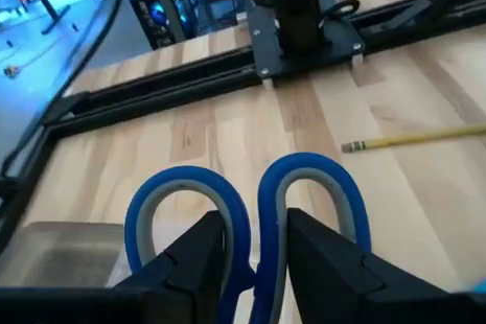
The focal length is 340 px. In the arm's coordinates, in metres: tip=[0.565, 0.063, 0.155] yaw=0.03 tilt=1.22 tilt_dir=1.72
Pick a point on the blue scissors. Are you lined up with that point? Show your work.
Blue scissors: pixel (245, 216)
Spot straight below the gripper: (257, 226)
Error right in the image ≈ -0.001 m
Error up in the image ≈ -0.005 m, after correcting for the viewing angle (in raw pixels, the point is above the landing spot)
Image right, in the arm's axes = (cos(yaw), sin(yaw)) = (cos(0.03), sin(0.03)) = (1.000, 0.030)
Image up, in the arm's axes = (-sin(yaw), cos(yaw)) = (-0.030, 1.000)
Move = error right · image right + error up · image up = -0.001 · (1.000, 0.030) + (-0.005) · (-0.030, 1.000) = (-0.001, -0.005) m
New position = tip + move = (0.565, 0.063) + (-0.001, -0.005) = (0.564, 0.058) m
Length of the move = √((-0.001)² + (-0.005)²) = 0.005 m
Lined up (within 0.02 m)? 0.005 < 0.02, so yes
